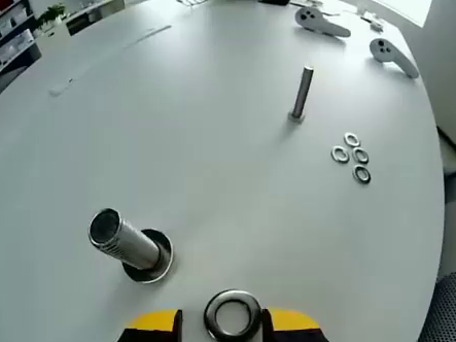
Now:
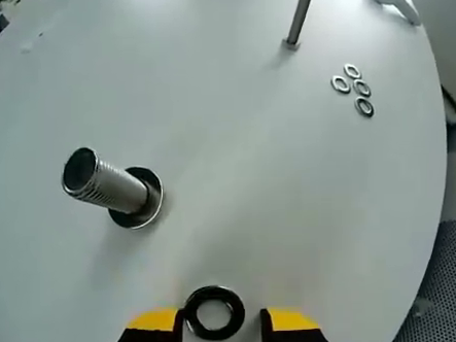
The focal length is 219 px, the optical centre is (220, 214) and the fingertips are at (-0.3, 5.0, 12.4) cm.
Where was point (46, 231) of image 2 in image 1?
[59, 268]
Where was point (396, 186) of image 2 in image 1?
[392, 247]
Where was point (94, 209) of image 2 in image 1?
[109, 259]
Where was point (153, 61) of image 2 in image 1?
[171, 127]
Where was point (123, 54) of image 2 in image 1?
[143, 116]
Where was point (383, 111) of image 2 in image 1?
[380, 175]
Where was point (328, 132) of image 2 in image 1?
[327, 201]
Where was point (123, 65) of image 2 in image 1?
[143, 127]
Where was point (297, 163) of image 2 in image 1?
[297, 231]
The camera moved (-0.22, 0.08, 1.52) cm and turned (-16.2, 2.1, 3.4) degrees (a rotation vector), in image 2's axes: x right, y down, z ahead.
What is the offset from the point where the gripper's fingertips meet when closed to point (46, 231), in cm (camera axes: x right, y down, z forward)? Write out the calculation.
In image 1: (59, 268)
Lens distortion: too large to triangulate
Estimated depth ≈ 13.0 cm
Right of the camera ≈ -13.5 cm
Down from the camera ≈ 1.3 cm
From the fingertips = (right, down, depth) − fingertips = (-13.5, 1.3, 13.0) − (-0.3, 5.0, 12.4) = (-13.2, -3.7, 0.6) cm
Would the fingertips close on that exact spot? no
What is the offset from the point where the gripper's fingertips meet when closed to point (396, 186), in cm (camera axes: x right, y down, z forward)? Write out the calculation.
In image 1: (392, 247)
Lens distortion: too large to triangulate
Estimated depth ≈ 13.1 cm
Right of the camera ≈ 14.1 cm
Down from the camera ≈ -2.2 cm
From the fingertips = (right, down, depth) − fingertips = (14.1, -2.2, 13.1) − (-0.3, 5.0, 12.4) = (14.4, -7.2, 0.7) cm
Would the fingertips close on that exact spot? no
